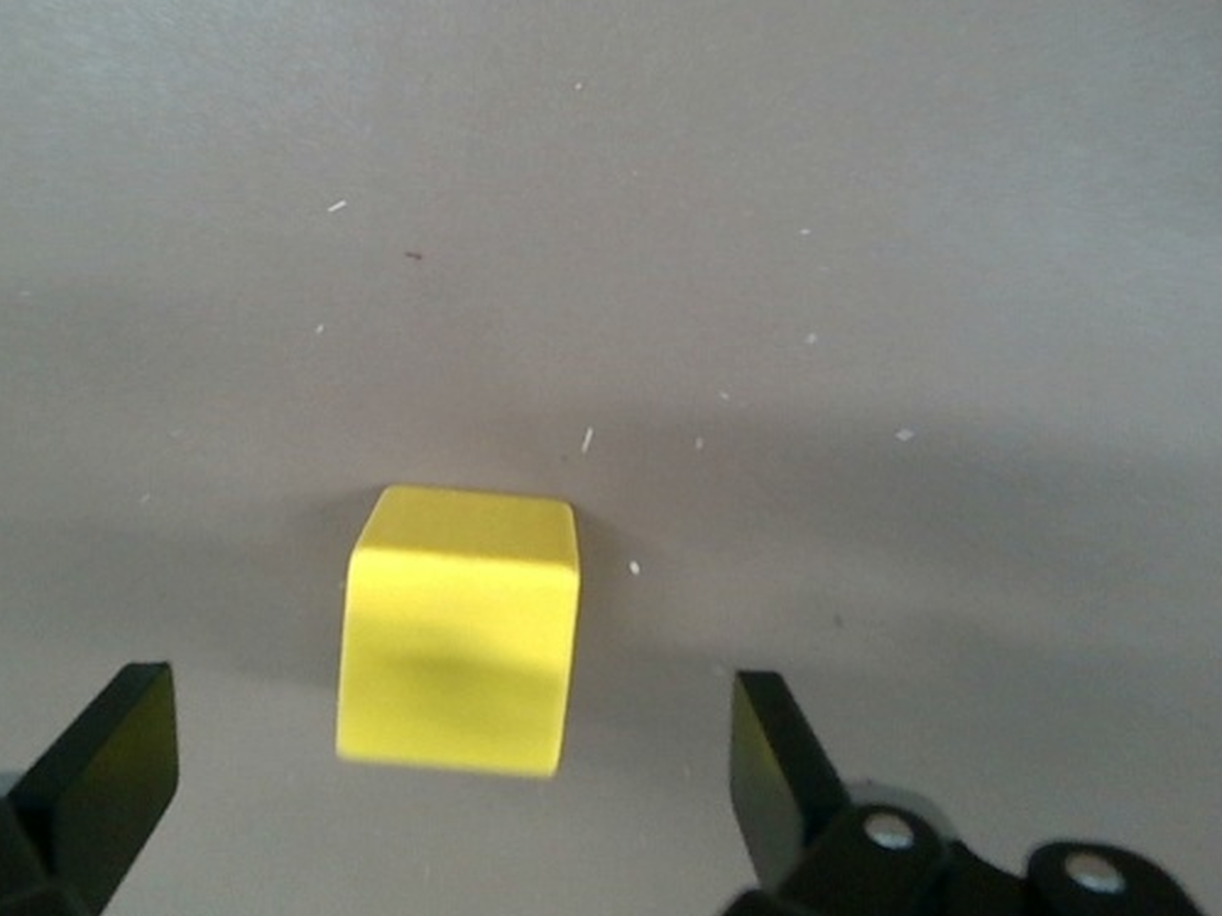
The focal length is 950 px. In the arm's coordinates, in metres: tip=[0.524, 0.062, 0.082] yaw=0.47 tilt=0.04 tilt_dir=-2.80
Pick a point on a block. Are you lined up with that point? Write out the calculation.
Block: at (461, 589)
Where the gripper would land: (480, 606)
Error right in the picture ≈ -0.004 m
Error up in the picture ≈ 0.004 m
Picture right, in the arm's axes = (cos(yaw), sin(yaw)) = (cos(0.47), sin(0.47)) = (0.892, 0.453)
Picture up, in the arm's axes = (-sin(yaw), cos(yaw)) = (-0.453, 0.892)
Move = error right * picture right + error up * picture up = -0.004 * (0.892, 0.453) + 0.004 * (-0.453, 0.892) = (-0.005, 0.002) m
Goal = tip + move = (0.524, 0.062) + (-0.005, 0.002) = (0.519, 0.064) m
Distance to move = sqrt((-0.005)^2 + 0.002^2) = 0.005 m
Lined up (within 0.02 m)? 0.005 < 0.02, so yes
